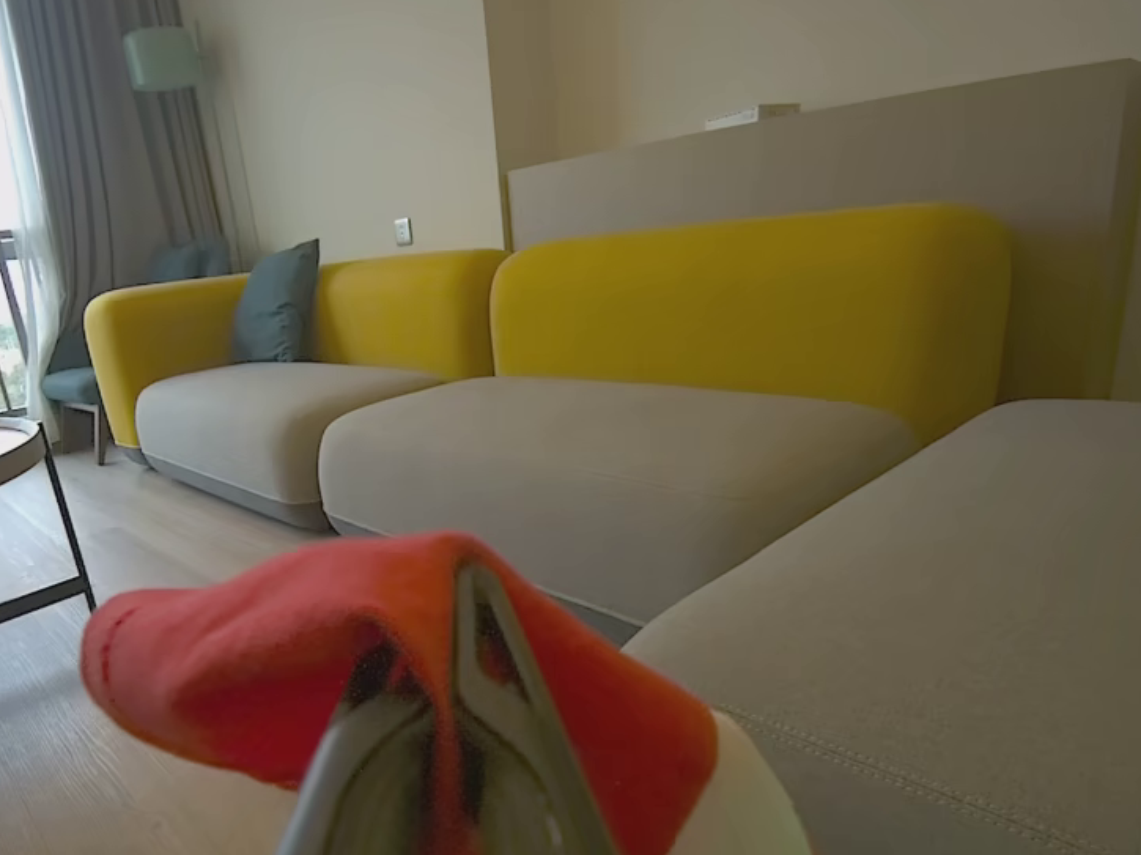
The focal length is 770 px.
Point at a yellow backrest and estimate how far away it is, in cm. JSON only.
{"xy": [827, 304], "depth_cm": 138.9}
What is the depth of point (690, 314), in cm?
160.0
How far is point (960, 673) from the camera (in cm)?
52.6
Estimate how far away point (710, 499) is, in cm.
102.7
